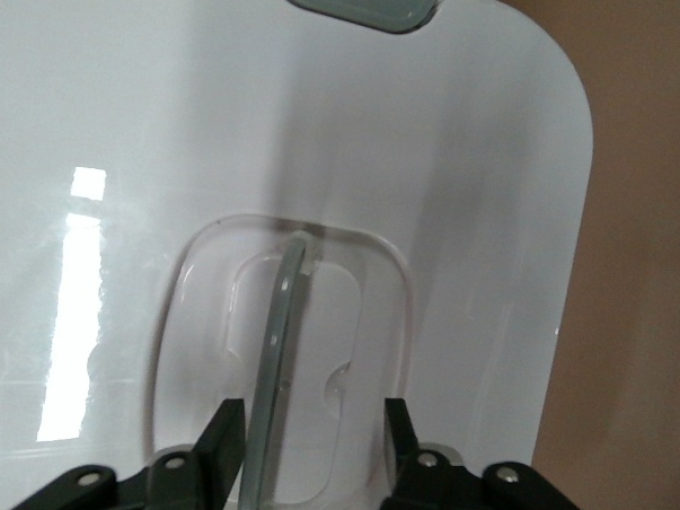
The real-world distance between pixel (174, 231) and pixel (674, 278) is approximately 42.1 cm.
Seen from the camera, pixel (620, 306) lies at a depth of 37.4 cm.
Pixel (88, 34) lies at roughly 15.3 cm from the camera.
